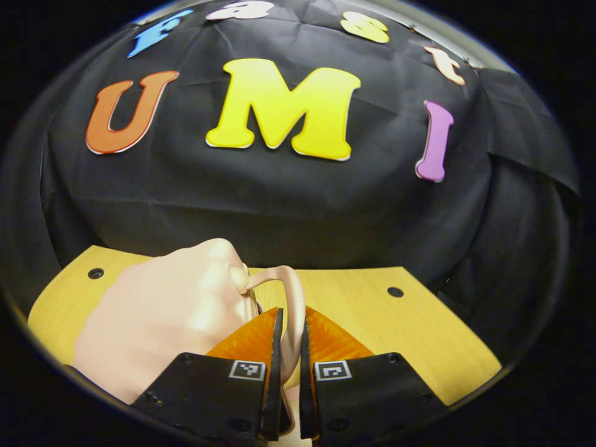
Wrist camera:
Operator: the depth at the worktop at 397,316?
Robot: approximately 14.7 inches
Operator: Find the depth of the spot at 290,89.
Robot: approximately 13.2 inches
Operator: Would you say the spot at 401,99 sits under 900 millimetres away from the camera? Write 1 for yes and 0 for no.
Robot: 1
